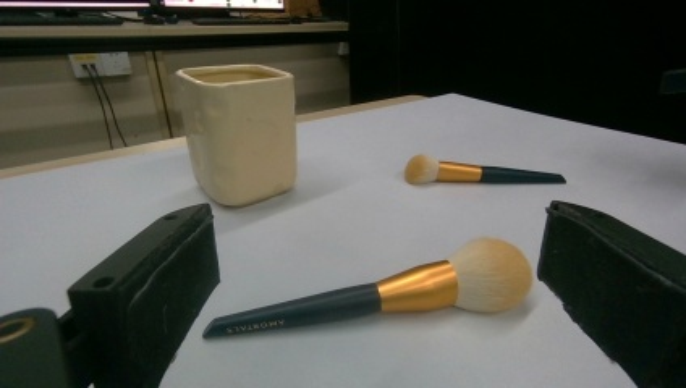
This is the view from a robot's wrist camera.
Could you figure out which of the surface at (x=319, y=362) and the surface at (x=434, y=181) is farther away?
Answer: The surface at (x=434, y=181) is farther.
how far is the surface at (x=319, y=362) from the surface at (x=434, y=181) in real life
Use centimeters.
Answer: About 24.1 centimetres.
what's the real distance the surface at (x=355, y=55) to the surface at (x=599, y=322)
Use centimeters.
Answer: Somewhere around 151.1 centimetres.
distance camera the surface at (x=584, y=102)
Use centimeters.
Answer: It's about 103.0 centimetres away.
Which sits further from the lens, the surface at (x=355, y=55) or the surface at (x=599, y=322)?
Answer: It's the surface at (x=355, y=55).
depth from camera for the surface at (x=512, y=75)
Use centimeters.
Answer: 119.1 centimetres, roughly.
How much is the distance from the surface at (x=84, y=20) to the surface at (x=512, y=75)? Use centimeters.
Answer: Close to 158.0 centimetres.
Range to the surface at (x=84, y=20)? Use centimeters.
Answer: Estimated at 131.9 centimetres.
